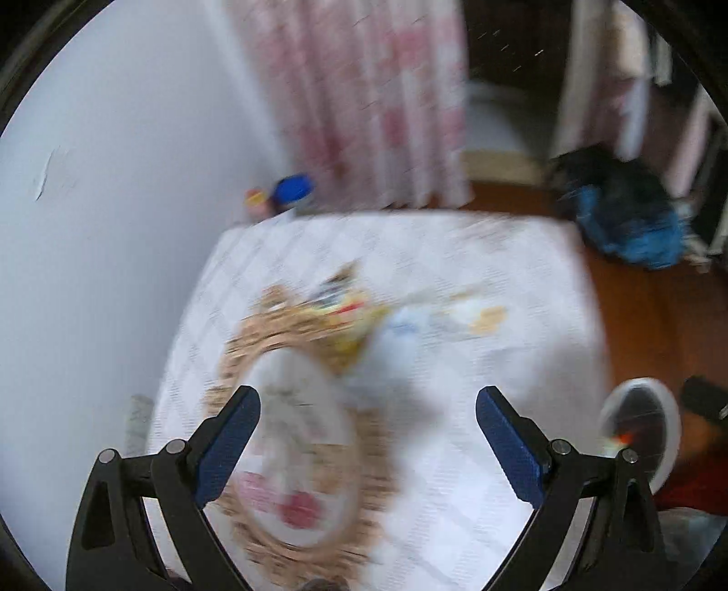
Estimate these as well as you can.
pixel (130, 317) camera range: 47.9 cm.
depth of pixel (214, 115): 64.3 cm.
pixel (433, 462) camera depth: 21.5 cm.
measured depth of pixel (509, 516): 17.4 cm.
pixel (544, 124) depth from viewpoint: 135.4 cm.
